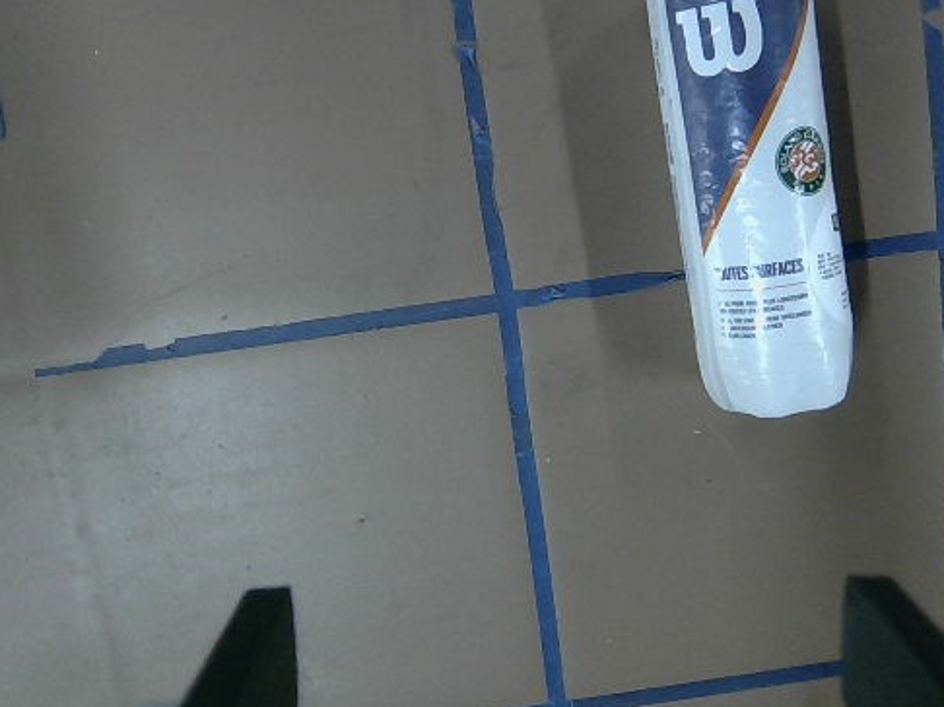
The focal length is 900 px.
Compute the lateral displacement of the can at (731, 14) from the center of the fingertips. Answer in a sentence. The lateral offset of the can at (731, 14) from the gripper fingertips is 3.5 in to the right.
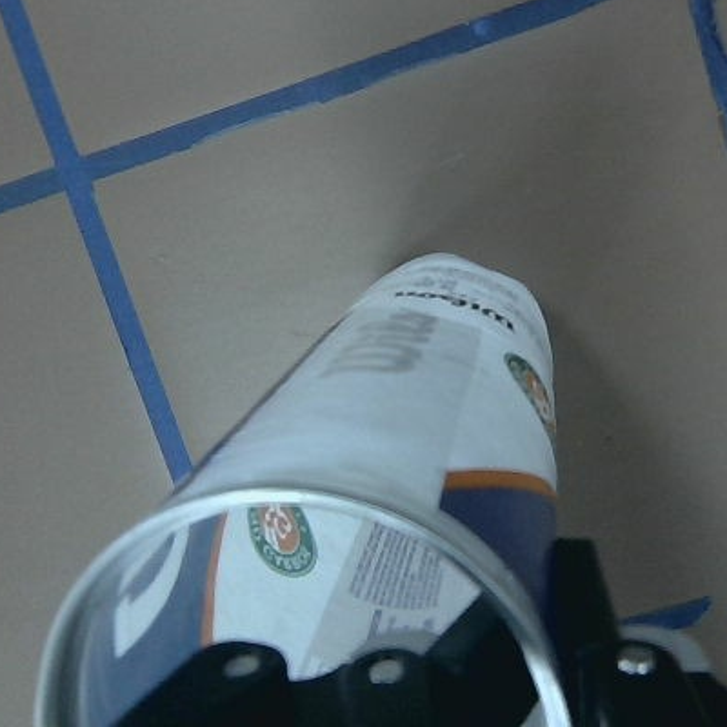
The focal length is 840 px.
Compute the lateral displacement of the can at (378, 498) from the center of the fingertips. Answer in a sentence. The lateral offset of the can at (378, 498) from the gripper fingertips is 1.1 in to the left.
